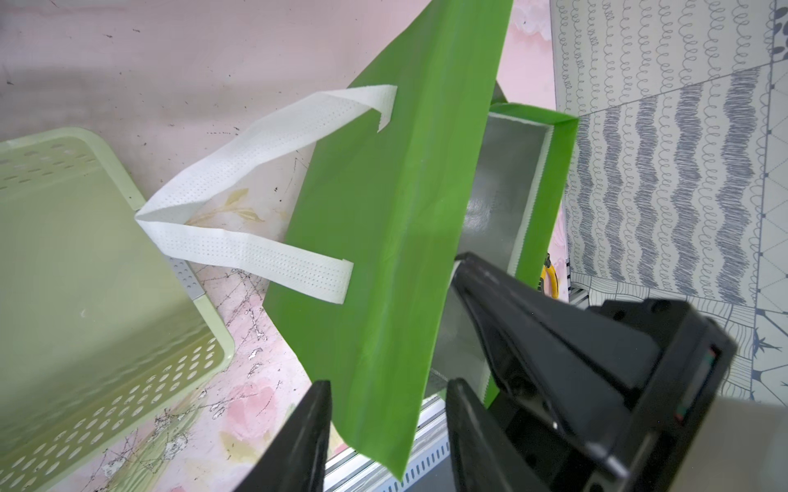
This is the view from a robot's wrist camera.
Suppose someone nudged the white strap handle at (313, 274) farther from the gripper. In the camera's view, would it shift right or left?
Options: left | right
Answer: left
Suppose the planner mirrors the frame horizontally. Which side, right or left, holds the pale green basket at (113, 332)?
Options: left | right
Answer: right
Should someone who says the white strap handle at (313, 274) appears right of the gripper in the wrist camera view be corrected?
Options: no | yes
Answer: yes
